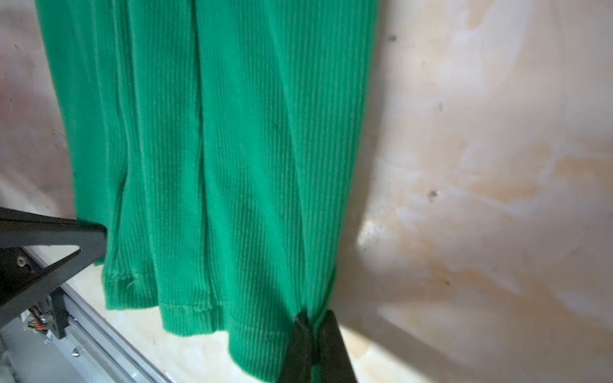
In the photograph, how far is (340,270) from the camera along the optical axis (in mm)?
96

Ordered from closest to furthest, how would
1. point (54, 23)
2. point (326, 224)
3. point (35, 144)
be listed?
point (326, 224), point (54, 23), point (35, 144)

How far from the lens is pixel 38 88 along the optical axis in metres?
0.183

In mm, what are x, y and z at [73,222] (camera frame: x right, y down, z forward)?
(-143, 18, 156)

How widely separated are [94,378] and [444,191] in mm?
404

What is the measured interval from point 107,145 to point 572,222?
7.42 inches

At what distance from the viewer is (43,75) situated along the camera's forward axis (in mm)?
173

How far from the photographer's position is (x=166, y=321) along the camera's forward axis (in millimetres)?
142

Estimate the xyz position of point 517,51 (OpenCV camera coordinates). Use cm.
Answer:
(5.0, -3.1, 5.7)

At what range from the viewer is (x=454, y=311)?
78 millimetres

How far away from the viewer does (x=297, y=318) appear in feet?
0.291

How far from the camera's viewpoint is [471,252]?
0.072 m

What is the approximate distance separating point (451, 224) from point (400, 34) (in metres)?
0.053

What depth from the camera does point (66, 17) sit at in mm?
132

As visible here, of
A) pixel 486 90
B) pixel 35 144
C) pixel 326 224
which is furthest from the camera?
pixel 35 144

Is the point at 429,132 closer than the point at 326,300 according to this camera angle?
Yes

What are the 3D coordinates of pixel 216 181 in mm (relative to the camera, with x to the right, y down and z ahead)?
(-37, -4, 104)

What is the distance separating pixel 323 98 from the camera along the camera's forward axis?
0.078 meters

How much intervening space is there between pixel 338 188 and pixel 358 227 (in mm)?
16

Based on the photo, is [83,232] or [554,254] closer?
[554,254]

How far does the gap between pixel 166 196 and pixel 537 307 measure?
0.139 metres

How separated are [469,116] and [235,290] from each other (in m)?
0.106
